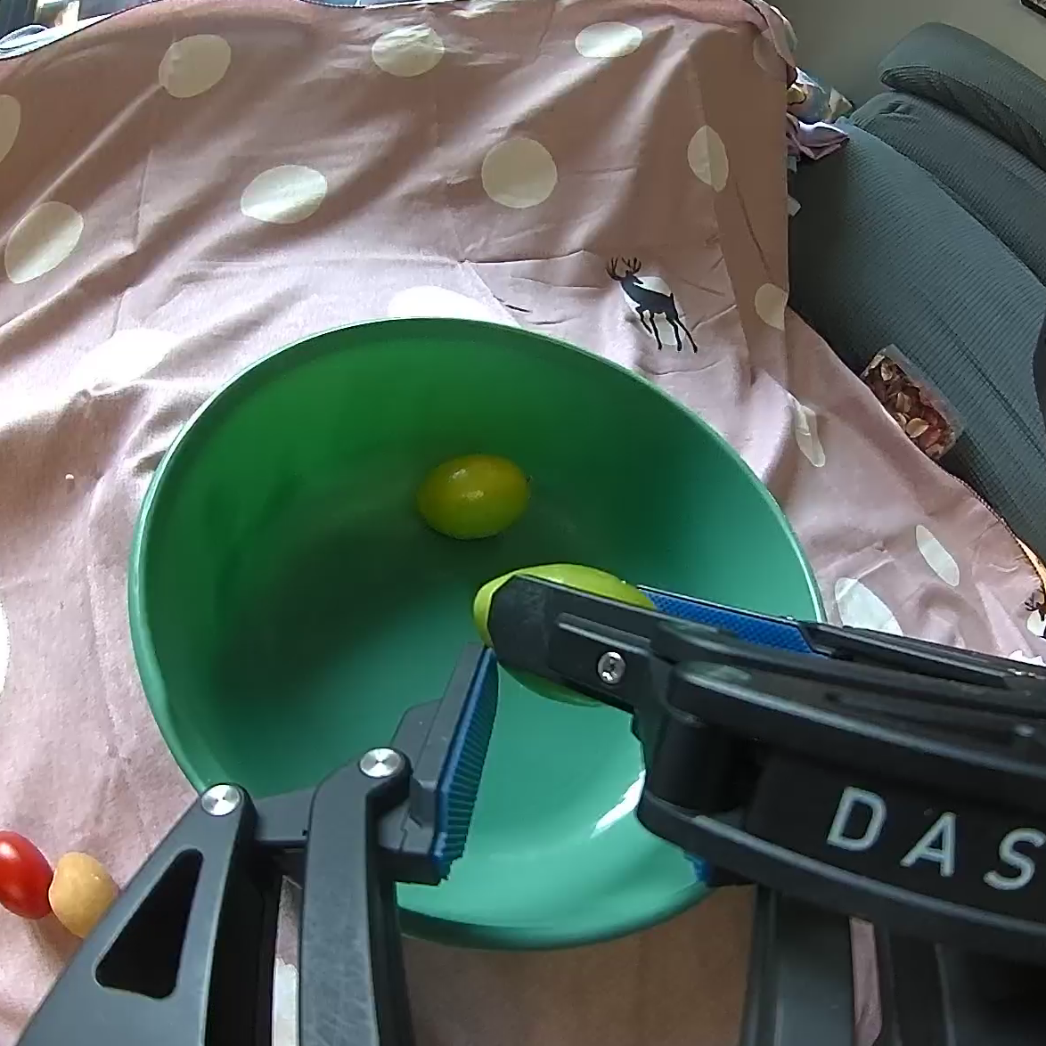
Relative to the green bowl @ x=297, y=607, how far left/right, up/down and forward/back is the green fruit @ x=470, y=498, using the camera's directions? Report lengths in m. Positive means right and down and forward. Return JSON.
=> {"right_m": 0.059, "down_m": -0.040, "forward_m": 0.036}
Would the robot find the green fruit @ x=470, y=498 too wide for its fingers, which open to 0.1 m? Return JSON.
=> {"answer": false}
